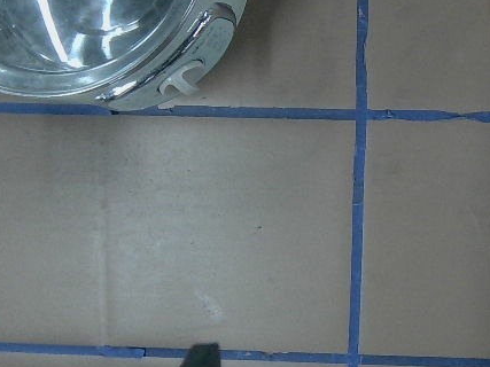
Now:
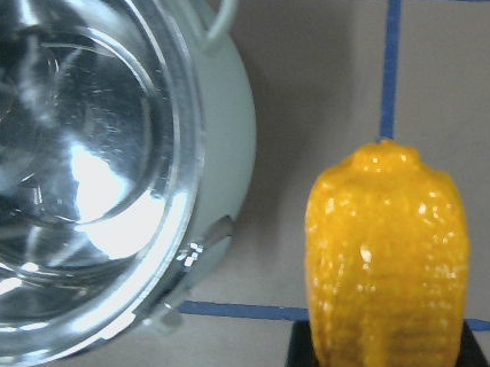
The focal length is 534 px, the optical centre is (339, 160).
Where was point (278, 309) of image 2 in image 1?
[281, 109]
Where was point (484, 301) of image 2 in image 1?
[447, 95]
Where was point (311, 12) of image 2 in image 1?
out of view
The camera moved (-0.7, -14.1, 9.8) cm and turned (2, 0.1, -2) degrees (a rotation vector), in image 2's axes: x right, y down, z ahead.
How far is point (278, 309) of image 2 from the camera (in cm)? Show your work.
In image 1: (281, 109)
Lens distortion: small
Without the rotation = (281, 109) rotated by (-2, -0.1, 2) degrees = (282, 126)
Parallax in y = 126 - 309 = -183 px
Pixels from centre = 126 - 160 = -34 px
Depth = (focal length * move down - pixels from centre * move ahead) / parallax = (534 * (-14.1) - (-34) * 9.8) / (-183) = (-7529.4 - (-333.2)) / (-183) = -7196.2 / (-183) = 39.3 cm
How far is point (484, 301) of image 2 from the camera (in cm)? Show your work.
In image 1: (447, 95)
Lens distortion: small
Without the rotation = (447, 95) rotated by (-2, -0.1, 2) degrees = (448, 118)
Parallax in y = 118 - 301 = -183 px
Pixels from centre = 118 - 160 = -42 px
Depth = (focal length * move down - pixels from centre * move ahead) / parallax = (534 * (-14.1) - (-42) * 9.8) / (-183) = (-7529.4 - (-411.6)) / (-183) = -7117.8 / (-183) = 38.9 cm
